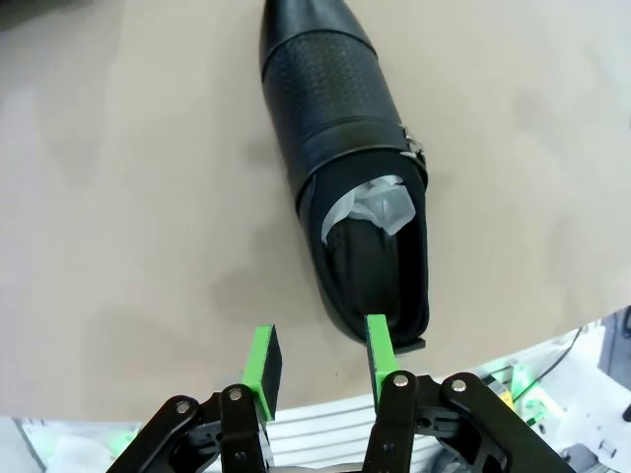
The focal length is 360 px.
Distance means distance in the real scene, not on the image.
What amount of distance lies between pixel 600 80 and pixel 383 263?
0.367 m

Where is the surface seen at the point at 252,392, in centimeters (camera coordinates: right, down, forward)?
(-2.0, 4.7, 10.5)

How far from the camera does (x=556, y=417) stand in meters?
0.435

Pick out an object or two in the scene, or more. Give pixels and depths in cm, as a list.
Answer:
- black glossy shoe (341, 147): 18.0 cm

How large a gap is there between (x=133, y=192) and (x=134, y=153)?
31 millimetres

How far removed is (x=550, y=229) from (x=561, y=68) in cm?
17.2

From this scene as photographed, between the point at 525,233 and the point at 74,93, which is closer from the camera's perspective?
the point at 74,93

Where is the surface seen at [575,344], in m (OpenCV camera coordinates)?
(0.451, 0.179, 0.493)

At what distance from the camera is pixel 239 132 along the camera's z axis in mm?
256

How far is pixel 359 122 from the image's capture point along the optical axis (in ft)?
0.612

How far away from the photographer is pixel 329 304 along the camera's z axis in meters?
0.207

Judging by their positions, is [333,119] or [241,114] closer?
[333,119]

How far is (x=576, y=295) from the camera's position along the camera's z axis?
0.333 metres

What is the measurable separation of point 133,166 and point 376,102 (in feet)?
0.607

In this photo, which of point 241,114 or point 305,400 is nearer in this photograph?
point 241,114

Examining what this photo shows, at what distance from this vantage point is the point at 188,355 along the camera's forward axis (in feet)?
0.924

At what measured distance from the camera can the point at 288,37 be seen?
8.14 inches

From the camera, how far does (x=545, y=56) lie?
27.7 centimetres
